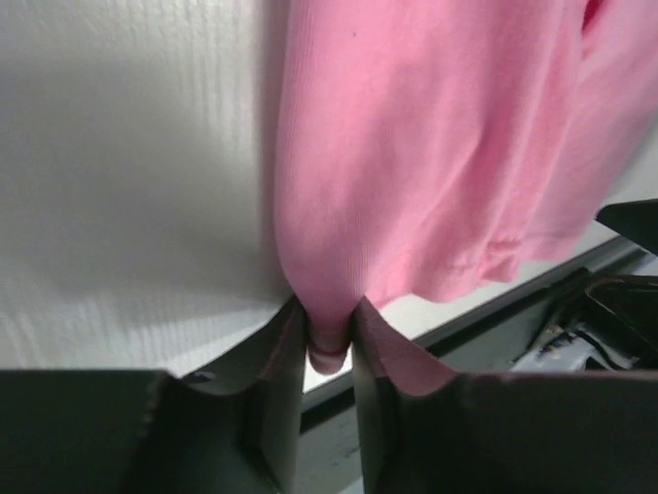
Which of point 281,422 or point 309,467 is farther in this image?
point 309,467

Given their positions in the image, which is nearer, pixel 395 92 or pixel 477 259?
pixel 395 92

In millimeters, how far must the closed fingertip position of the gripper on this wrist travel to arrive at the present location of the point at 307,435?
108

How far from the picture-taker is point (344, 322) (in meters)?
0.147

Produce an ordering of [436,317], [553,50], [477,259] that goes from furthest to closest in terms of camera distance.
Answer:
[436,317] → [477,259] → [553,50]

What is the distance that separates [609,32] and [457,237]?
104mm

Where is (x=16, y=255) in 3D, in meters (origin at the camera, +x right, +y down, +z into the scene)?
(-0.064, 0.000, 0.082)

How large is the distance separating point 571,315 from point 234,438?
16.16 inches

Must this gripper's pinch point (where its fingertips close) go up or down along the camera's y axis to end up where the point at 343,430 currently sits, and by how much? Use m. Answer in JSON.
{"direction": "down", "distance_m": 0.090}

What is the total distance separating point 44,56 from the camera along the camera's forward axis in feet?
0.217

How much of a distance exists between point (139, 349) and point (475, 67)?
0.456 feet

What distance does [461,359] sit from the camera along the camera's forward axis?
29.1cm

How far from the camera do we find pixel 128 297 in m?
0.104

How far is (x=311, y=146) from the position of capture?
109mm

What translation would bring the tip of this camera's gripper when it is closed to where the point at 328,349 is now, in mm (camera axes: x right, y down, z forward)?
(2, 18, 2)

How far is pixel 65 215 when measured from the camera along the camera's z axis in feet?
0.272

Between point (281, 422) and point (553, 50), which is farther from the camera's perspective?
point (553, 50)

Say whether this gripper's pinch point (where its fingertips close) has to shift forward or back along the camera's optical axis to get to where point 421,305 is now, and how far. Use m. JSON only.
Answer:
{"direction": "forward", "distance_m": 0.062}

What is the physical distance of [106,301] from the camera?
10.1 cm

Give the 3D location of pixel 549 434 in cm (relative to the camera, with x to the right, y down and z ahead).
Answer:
(1.6, 1.3, 2.8)

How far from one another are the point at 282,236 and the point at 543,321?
1.059 feet

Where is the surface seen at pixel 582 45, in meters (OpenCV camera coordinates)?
(0.103, -0.084, 0.156)

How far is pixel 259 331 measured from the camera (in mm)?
101

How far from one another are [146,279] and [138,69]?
5.2 centimetres

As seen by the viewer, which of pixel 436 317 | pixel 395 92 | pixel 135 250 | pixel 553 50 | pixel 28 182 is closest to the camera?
pixel 28 182

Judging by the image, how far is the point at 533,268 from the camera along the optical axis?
27.8cm

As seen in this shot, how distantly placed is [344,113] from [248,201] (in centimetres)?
3.6
